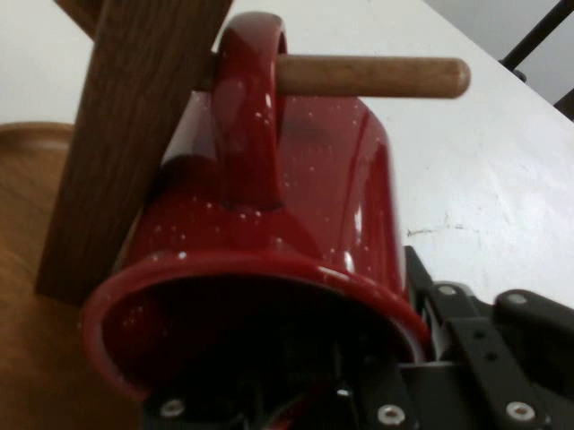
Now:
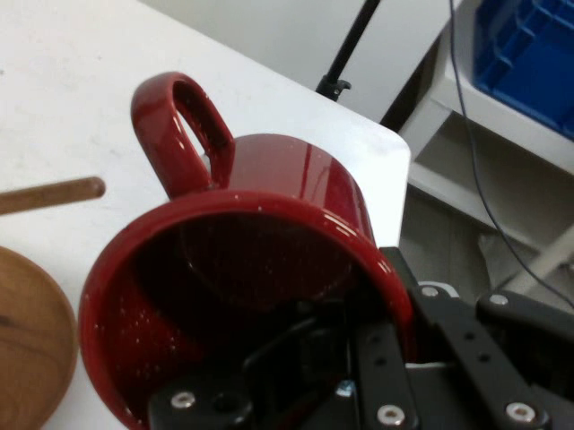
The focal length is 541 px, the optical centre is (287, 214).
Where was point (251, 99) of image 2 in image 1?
hidden
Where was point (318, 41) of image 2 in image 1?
[482, 27]
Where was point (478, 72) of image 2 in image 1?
out of view
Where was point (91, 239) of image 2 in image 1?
hidden
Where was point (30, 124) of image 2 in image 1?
hidden
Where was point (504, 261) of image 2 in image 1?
out of view
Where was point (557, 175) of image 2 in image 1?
out of view
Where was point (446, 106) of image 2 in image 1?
out of view
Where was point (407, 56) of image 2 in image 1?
out of view
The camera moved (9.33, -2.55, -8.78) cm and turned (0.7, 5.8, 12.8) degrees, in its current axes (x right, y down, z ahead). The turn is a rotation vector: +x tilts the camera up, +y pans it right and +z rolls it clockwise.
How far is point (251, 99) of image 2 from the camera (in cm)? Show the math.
Same point in image 1: hidden, so can't triangulate
Estimated depth ≈ 57.9 cm
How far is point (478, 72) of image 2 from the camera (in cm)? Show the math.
Same point in image 1: out of view, so can't triangulate
Estimated depth ≈ 108.1 cm
